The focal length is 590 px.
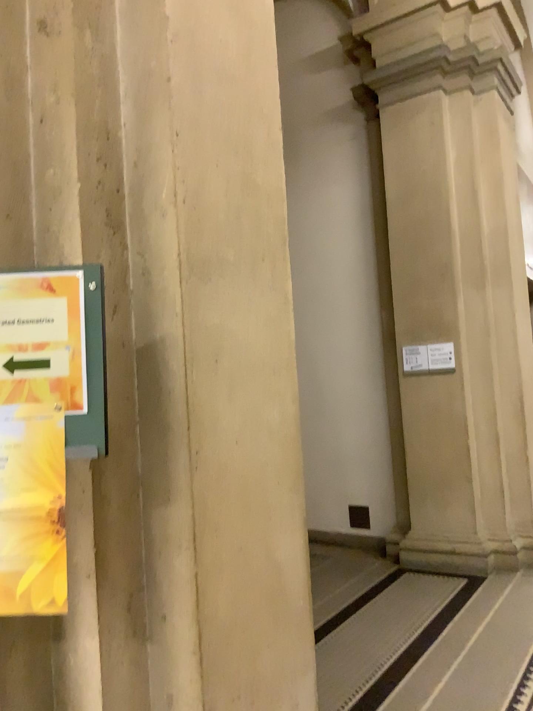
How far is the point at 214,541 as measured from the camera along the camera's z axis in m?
1.53

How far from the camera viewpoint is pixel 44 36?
5.12 feet

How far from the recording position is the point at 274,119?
77.0 inches

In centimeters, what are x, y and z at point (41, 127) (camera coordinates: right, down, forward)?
(-60, -60, 157)

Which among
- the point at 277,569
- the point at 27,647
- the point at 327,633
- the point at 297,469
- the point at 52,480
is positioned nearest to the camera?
the point at 52,480

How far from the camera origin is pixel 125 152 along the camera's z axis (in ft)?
5.27

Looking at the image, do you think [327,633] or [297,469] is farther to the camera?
[327,633]

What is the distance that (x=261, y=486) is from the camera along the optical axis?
67.9 inches

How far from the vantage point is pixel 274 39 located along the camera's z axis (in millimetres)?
2121

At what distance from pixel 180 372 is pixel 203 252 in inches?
13.2

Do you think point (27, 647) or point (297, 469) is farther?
point (297, 469)

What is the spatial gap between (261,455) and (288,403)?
221 mm

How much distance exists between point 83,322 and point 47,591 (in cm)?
55

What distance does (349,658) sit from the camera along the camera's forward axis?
3279 millimetres

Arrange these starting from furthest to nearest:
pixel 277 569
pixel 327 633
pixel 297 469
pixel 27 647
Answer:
pixel 327 633
pixel 297 469
pixel 277 569
pixel 27 647

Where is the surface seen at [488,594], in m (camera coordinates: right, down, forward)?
(1.52, 1.66, 4.08)

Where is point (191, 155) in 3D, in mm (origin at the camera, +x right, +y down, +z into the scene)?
(-205, -532, 1597)

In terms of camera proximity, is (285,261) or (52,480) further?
(285,261)

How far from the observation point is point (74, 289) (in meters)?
1.23

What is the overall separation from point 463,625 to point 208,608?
271 cm

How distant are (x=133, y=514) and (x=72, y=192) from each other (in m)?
0.83

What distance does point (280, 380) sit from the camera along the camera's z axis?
185cm

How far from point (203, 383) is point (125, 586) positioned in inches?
21.5
